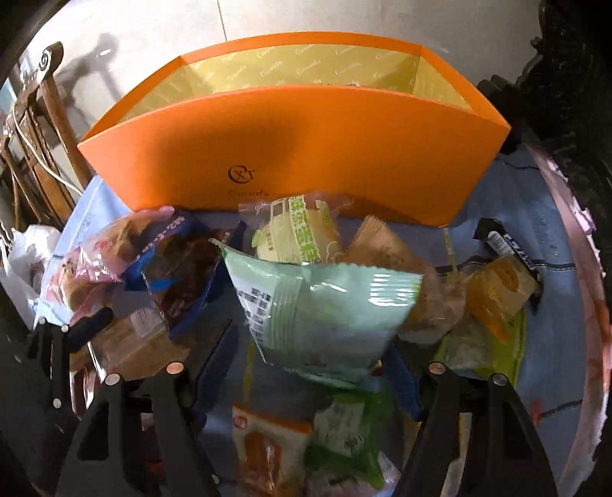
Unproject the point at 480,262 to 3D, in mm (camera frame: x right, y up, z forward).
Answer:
(149, -1, 164)

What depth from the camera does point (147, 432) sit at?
3.52 inches

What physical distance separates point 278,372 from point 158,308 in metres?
0.09

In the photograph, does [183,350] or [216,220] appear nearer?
[183,350]

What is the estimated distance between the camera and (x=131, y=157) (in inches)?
5.25

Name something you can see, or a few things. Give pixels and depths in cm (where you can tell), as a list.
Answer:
- yellow packet (497, 291): 11.2 cm
- blue cloth (536, 214)
- orange-and-white packet (268, 451): 9.4 cm
- pale green bag (325, 306): 8.0 cm
- green-labelled bun (295, 233): 13.9 cm
- orange box (298, 153): 13.3 cm

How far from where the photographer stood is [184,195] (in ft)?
0.59

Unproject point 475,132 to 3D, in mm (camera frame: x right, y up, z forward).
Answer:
(94, 72, 93)

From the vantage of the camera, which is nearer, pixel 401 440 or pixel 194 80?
pixel 401 440

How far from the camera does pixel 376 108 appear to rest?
9.7cm

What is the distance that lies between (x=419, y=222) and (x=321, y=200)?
0.296 ft

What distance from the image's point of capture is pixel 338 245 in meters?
0.14

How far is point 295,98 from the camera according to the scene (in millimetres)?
97

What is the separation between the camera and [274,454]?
92 millimetres

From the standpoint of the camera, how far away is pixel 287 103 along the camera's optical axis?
10.1cm

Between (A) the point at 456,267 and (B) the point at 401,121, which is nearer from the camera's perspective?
(B) the point at 401,121

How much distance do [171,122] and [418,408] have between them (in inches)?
7.33

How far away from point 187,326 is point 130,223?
10.5 cm
